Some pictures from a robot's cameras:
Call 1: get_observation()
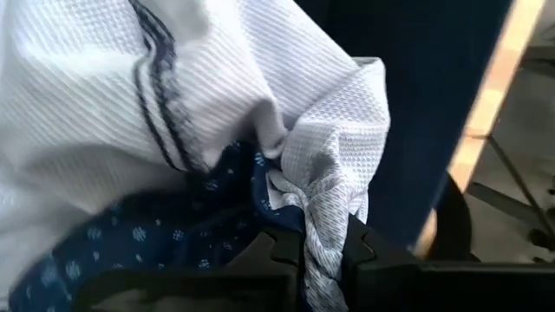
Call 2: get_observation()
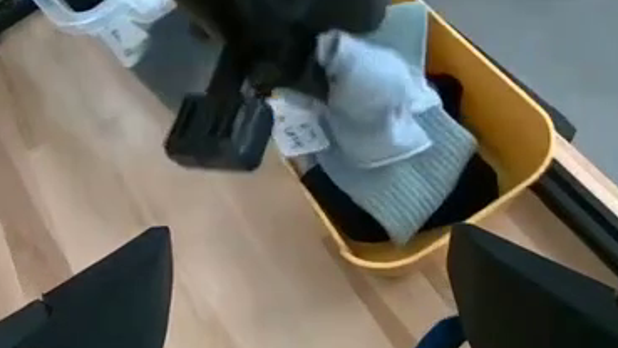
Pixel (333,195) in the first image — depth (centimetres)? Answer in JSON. {"answer_cm": 8.1}
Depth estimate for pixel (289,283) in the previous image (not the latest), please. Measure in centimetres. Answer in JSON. {"answer_cm": 3.5}
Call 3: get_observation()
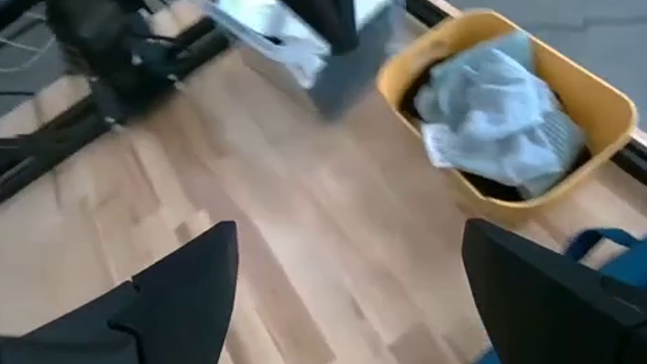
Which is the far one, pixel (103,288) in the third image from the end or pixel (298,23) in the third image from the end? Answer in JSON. {"answer": "pixel (298,23) in the third image from the end"}
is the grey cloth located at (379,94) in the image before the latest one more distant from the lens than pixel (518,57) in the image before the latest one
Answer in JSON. {"answer": false}
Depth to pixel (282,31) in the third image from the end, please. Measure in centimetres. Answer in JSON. {"answer_cm": 10.8}
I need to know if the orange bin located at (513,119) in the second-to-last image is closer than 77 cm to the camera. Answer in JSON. {"answer": true}
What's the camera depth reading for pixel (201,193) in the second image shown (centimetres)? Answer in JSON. {"answer_cm": 43.7}
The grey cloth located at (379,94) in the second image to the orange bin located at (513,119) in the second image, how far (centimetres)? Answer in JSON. {"answer_cm": 8.9}
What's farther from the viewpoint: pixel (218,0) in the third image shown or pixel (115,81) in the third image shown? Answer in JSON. {"answer": "pixel (115,81) in the third image shown"}
